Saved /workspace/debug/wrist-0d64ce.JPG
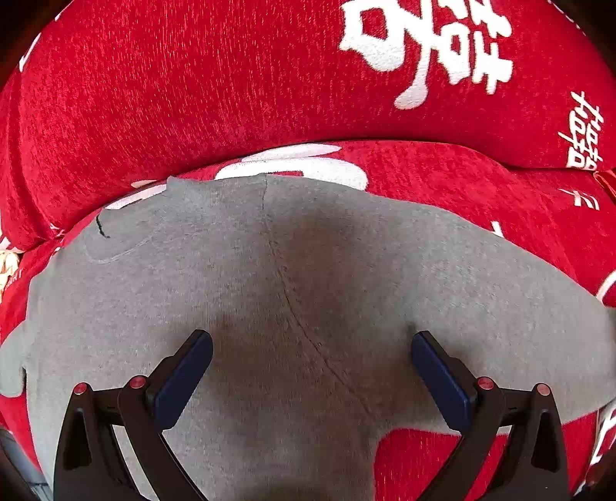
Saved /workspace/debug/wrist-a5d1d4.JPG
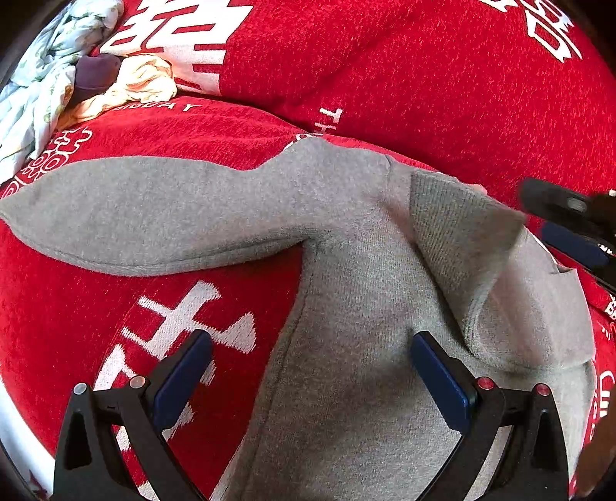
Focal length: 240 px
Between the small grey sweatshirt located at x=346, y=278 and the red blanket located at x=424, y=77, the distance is 271 millimetres.
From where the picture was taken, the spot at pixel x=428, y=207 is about 126 millimetres away.
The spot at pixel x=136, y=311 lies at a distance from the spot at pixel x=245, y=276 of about 78 millimetres.
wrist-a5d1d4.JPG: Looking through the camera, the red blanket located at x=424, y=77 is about 198 millimetres away.
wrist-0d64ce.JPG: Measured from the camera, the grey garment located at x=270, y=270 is 139 millimetres away.
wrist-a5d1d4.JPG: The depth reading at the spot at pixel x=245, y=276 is 138 millimetres.
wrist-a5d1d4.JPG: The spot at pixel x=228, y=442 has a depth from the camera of 83 millimetres.
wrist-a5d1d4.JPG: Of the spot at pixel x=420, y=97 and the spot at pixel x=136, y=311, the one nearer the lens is the spot at pixel x=136, y=311.
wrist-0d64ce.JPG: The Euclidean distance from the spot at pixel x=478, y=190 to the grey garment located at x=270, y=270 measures 197 millimetres.
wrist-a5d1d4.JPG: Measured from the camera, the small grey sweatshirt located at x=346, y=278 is 131 millimetres away.
